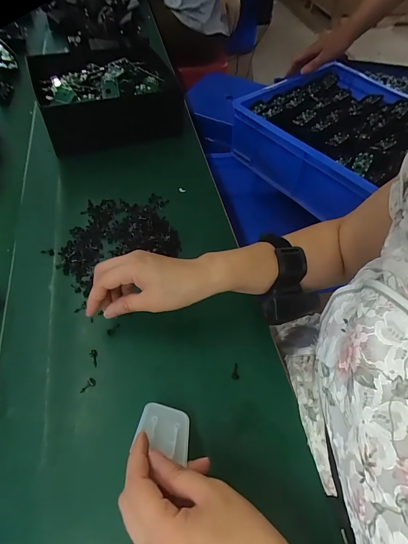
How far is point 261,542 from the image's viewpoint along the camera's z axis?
7.43 inches

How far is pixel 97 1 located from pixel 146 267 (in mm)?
909

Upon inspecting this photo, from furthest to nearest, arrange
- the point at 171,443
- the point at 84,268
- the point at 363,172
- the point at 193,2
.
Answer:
the point at 193,2 → the point at 363,172 → the point at 84,268 → the point at 171,443

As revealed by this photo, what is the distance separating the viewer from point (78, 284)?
1.273 feet

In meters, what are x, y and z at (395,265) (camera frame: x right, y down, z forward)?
(0.133, -0.004, 0.219)

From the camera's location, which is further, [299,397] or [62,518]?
[299,397]

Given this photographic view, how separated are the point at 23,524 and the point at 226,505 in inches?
7.03

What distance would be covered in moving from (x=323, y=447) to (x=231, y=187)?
2.442 ft

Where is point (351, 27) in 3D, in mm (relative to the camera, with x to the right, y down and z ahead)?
(324, -536, 691)

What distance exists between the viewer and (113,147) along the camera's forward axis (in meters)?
0.525

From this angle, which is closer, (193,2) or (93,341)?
(93,341)

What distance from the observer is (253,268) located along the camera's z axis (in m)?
0.338

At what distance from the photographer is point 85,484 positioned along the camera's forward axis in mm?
280

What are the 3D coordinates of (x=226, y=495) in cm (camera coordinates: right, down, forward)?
(1.5, 14.6, 20.5)

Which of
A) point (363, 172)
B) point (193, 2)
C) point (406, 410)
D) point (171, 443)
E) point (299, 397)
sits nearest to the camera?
point (406, 410)

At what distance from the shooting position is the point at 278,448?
30.1 centimetres

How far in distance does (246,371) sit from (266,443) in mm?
71

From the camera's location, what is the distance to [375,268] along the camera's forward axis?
24.6cm

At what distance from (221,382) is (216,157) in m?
0.651

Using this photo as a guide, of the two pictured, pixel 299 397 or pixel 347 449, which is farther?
pixel 299 397

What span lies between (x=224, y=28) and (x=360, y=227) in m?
1.073

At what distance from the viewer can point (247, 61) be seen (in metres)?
1.537

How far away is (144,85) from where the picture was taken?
556 millimetres
